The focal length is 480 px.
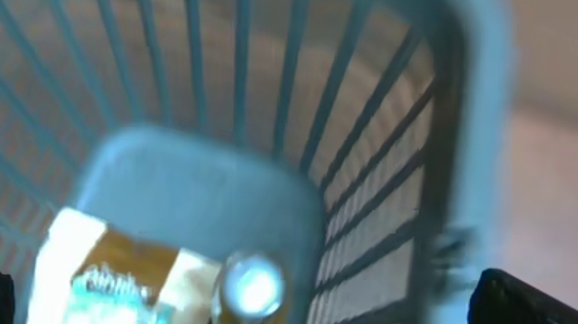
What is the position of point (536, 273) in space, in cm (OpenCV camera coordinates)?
(22.3, 10.0, 46.8)

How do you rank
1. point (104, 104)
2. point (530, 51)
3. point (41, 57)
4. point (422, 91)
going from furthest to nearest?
1. point (530, 51)
2. point (104, 104)
3. point (41, 57)
4. point (422, 91)

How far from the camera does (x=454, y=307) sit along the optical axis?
0.172m

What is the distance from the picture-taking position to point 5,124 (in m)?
0.305

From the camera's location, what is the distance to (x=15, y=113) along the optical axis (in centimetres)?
31.1

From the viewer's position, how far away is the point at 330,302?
0.328m

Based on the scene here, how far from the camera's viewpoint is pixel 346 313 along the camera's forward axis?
0.282m

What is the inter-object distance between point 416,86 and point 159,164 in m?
0.270

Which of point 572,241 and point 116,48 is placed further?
point 572,241

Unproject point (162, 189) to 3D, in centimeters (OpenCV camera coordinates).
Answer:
(-11.8, 2.5, 43.6)

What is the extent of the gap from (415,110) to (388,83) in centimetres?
3.3

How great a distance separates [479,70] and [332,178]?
0.211 m

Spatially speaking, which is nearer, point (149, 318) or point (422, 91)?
point (422, 91)

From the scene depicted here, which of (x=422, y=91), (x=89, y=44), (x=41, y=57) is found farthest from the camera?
(x=89, y=44)

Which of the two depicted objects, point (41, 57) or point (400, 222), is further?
point (41, 57)

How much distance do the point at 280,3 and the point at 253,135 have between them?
6.09 inches

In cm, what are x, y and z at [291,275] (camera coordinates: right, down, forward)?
(0.0, 9.5, 41.2)

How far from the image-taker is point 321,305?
35.2 cm

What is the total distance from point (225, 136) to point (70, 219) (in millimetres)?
155

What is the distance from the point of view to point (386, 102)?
0.300m

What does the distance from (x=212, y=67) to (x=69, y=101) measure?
122 millimetres

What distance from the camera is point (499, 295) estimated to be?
93 millimetres

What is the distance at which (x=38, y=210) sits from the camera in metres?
0.372
